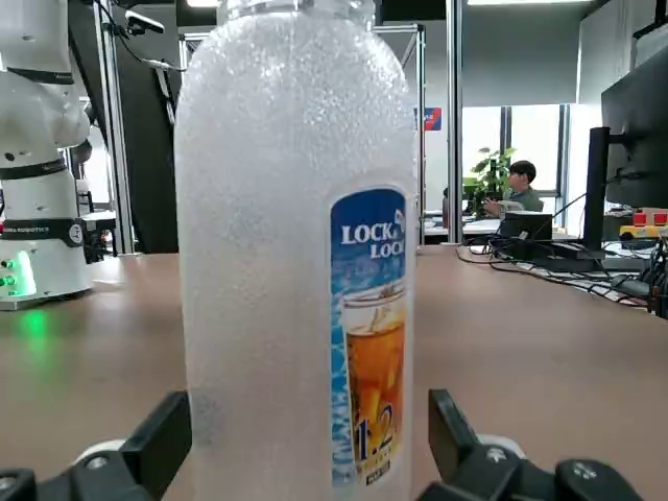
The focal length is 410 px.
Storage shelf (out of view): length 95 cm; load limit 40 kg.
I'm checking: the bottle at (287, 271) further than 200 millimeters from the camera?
no
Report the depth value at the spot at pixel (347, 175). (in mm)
120
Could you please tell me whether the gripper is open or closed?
It is open.
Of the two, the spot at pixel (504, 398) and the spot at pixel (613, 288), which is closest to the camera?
spot at pixel (504, 398)
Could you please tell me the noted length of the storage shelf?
95 cm
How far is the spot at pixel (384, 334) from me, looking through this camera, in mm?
133
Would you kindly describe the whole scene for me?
A frosted, clear plastic bottle with a blue Lock & Lock label stands on a brown table, with black gripper fingers on either side in the foreground. A white robot arm with a green light is on the left, while a monitor and tangled cables are on the right. In the background, a person sits near a plant and bright windows.
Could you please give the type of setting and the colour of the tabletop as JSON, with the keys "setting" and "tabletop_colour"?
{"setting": "indoor office or robotics lab", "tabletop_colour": "brown"}
